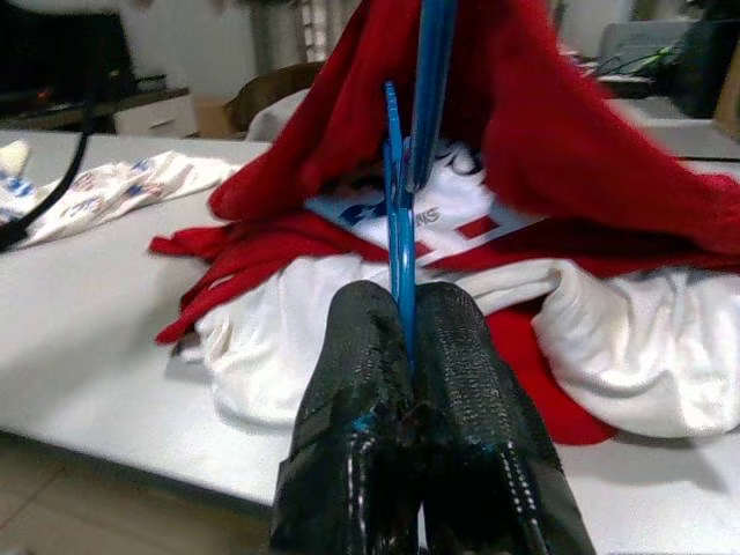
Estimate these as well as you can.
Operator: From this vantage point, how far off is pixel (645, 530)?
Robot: Approximately 20 cm.
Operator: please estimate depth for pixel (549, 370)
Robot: Approximately 25 cm.
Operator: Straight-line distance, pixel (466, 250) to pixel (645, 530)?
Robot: Approximately 16 cm.
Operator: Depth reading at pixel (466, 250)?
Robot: Approximately 28 cm.
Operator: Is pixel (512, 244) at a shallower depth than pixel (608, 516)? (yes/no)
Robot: No.
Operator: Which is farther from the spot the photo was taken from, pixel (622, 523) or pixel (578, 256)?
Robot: Pixel (578, 256).
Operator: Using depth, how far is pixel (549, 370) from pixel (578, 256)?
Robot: Approximately 7 cm.
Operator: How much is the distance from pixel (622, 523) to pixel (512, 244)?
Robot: Approximately 15 cm.
